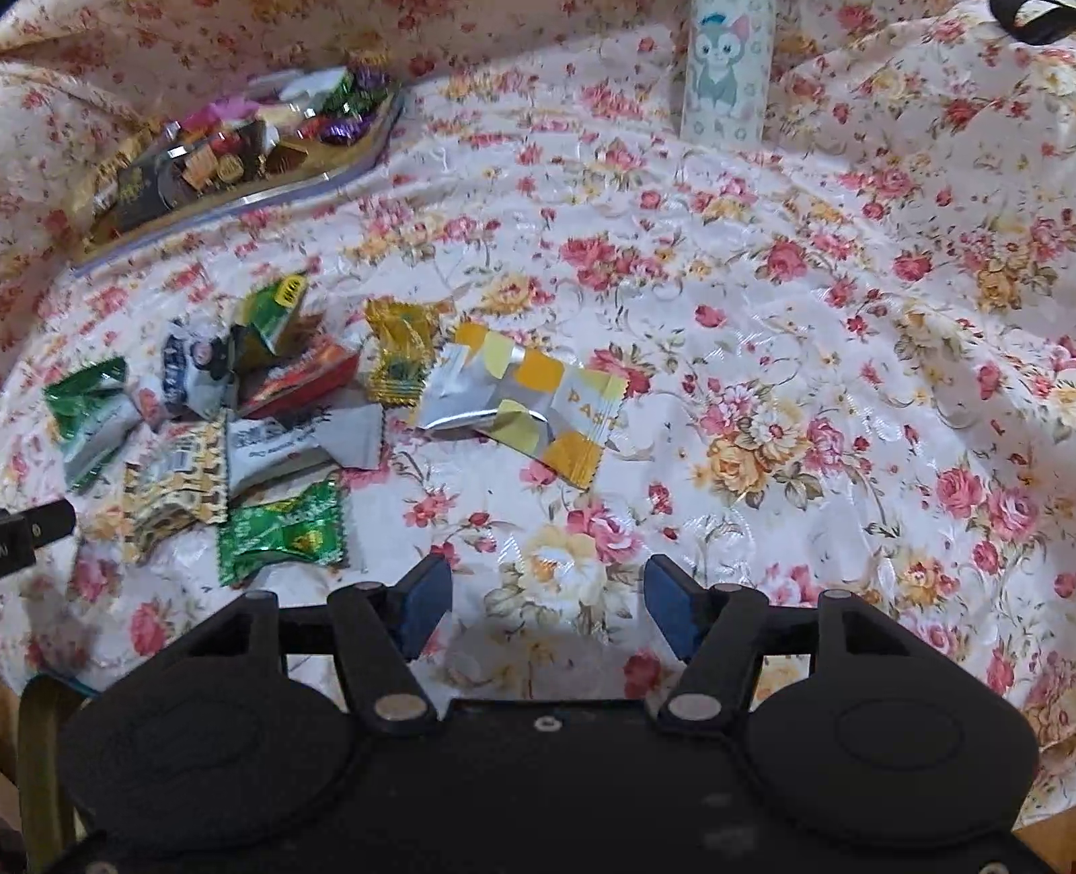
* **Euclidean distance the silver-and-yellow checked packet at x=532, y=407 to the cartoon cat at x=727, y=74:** 294mm
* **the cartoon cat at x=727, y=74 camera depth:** 271mm
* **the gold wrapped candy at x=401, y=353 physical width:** 25mm
